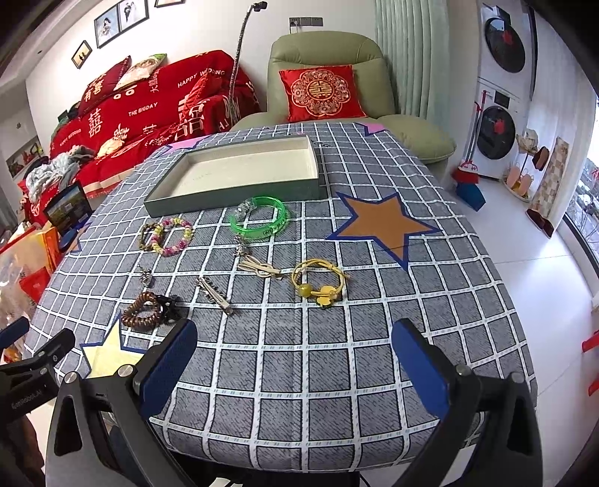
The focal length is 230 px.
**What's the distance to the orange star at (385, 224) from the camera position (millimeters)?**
288 mm

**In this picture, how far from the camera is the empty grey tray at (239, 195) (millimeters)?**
323 mm

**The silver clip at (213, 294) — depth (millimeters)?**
227 mm

